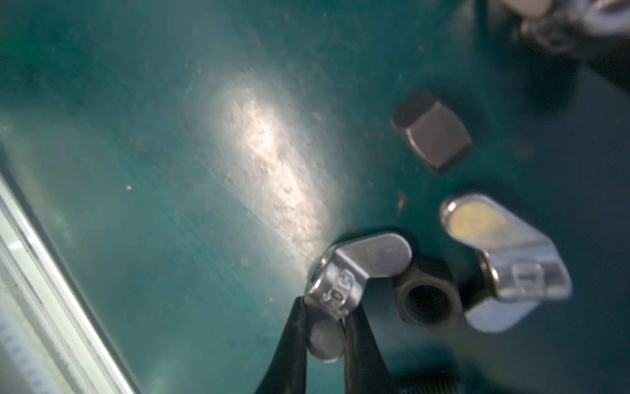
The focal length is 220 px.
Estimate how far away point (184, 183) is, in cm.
10.5
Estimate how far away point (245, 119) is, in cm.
8.9
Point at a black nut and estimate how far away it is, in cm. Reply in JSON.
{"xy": [425, 288], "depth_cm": 8.4}
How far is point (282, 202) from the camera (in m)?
0.093
